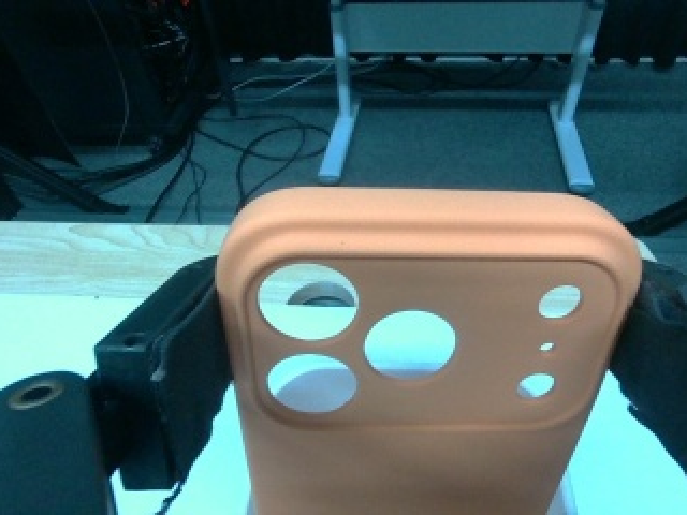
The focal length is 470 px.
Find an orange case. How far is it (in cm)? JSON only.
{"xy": [439, 445], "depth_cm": 9.3}
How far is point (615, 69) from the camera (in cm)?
189.6
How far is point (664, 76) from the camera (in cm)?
184.4
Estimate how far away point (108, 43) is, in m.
1.237
